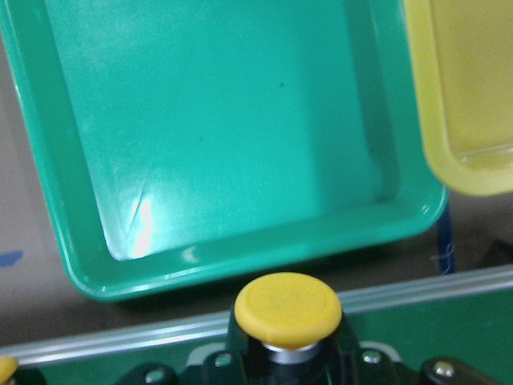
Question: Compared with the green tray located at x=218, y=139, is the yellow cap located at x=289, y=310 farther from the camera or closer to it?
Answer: closer

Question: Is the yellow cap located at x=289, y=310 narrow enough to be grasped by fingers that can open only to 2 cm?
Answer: no

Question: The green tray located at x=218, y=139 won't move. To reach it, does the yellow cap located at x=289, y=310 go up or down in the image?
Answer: up

